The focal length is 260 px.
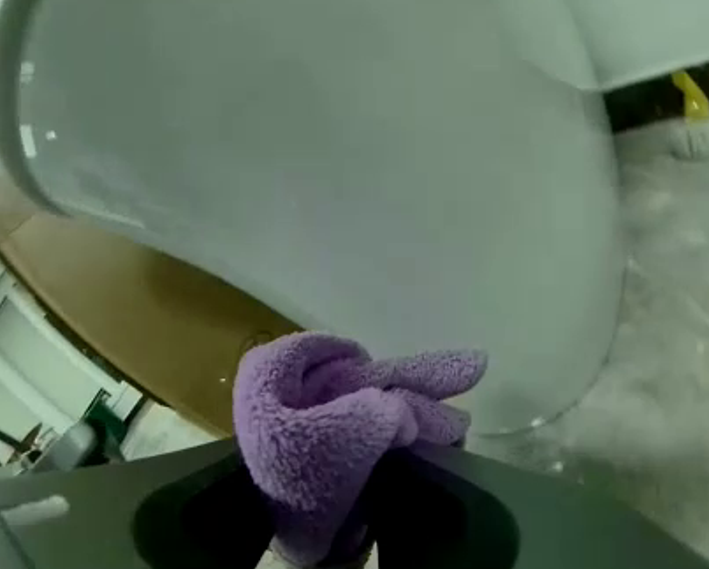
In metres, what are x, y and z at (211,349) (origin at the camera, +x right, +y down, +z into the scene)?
(-0.193, 0.087, 0.323)

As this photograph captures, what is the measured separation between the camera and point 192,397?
301 mm

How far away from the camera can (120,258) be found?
0.268 m

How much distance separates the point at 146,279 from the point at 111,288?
0.049 metres

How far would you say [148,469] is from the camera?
45 mm

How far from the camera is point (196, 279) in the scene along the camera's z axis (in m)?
0.318

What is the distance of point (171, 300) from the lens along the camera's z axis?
11.78 inches

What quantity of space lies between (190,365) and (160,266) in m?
0.138

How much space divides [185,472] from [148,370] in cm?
32.9

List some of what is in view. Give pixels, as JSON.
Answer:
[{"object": "curved bowl", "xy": [349, 127]}, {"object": "yellow fitting", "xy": [692, 110]}, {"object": "cloth", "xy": [342, 425]}]

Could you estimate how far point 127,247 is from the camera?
27.3 centimetres

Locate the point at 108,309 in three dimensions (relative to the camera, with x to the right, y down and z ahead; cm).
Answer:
(-31.1, 2.7, 25.6)

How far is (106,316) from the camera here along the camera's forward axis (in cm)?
25.4

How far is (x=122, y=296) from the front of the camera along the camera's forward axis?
26.6 cm
